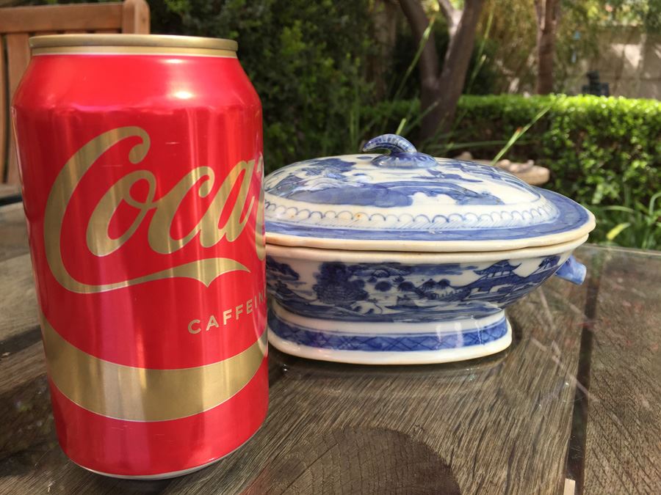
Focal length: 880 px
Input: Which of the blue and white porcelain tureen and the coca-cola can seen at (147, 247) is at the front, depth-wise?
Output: the coca-cola can
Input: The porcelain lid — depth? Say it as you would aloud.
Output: thirty-three centimetres
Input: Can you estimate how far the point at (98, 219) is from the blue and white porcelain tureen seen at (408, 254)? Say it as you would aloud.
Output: twelve centimetres
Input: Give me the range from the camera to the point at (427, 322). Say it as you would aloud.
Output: thirty-five centimetres
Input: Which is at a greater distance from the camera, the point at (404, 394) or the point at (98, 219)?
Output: the point at (404, 394)
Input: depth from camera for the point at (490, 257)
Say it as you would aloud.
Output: thirty-two centimetres
